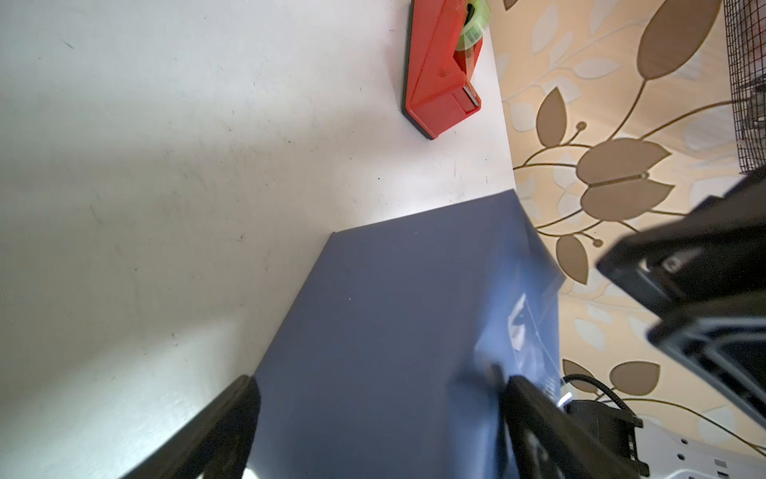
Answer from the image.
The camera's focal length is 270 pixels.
[request] Does the red tape dispenser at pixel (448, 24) lie left or right of the jaws? Return JSON.
[reply] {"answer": "right"}
[request] Does the TCP fall short of the tape roll after 480 mm along its heading? Return JSON.
[reply] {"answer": false}
[request] How much more must the gripper move forward for its fingers to be level with the red tape dispenser (mm)? Return JSON.
[reply] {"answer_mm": 271}
[request] Move the end effector until it points at the tape roll — how far in each direction, sideways and vertical (mm)? Return JSON. Positive means right and down.
[reply] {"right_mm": 101, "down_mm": -150}
